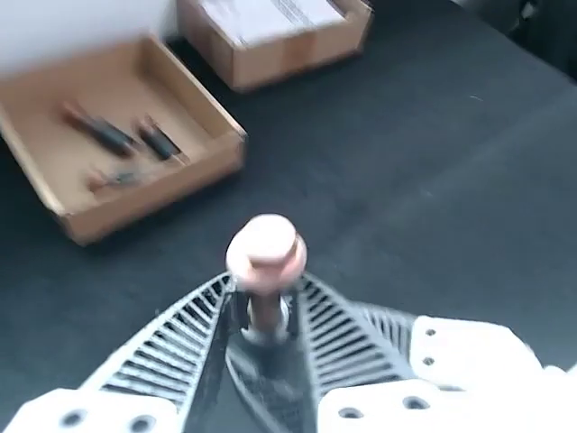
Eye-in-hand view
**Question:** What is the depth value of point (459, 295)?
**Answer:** Estimated at 32.0 centimetres.

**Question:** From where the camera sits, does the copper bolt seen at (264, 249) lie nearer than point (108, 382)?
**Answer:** No.

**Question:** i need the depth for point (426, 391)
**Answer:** The camera is 7.1 centimetres from point (426, 391).

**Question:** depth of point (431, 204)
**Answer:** Roughly 36.9 centimetres.

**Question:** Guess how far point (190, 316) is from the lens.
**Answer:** Maybe 9.8 centimetres.

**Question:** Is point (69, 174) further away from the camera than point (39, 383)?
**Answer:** Yes.

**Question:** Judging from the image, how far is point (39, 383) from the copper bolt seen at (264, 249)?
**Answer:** I'd say 21.3 centimetres.

